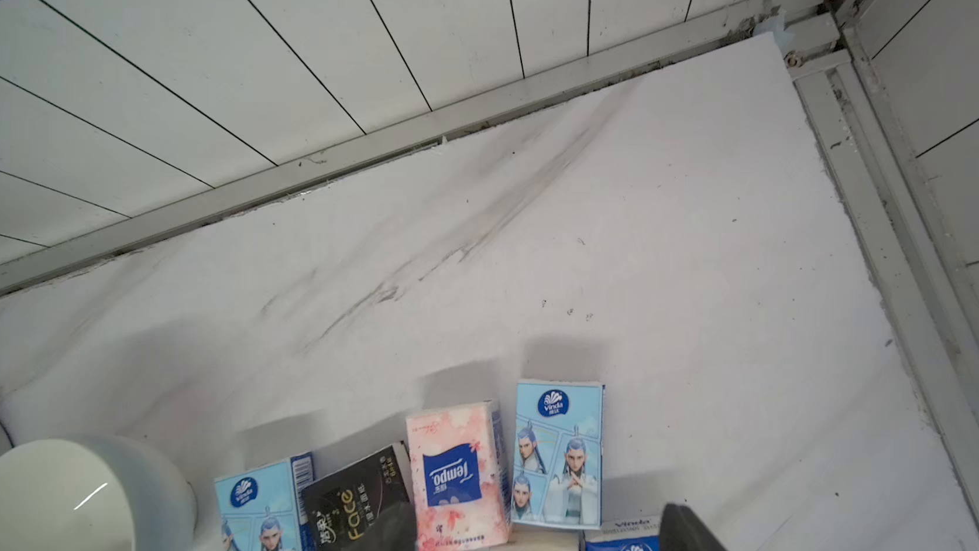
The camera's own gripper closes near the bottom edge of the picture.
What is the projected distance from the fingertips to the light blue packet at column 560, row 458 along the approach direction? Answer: 9.8 centimeters
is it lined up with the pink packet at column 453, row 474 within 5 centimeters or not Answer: no
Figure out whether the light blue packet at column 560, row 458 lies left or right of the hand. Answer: right
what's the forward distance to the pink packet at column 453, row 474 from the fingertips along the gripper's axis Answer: 9.7 centimeters
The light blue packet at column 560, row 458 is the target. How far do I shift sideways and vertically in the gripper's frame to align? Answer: right 1.1 centimeters, down 8.2 centimeters
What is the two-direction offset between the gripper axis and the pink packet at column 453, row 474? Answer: left 5.0 centimeters, down 9.4 centimeters
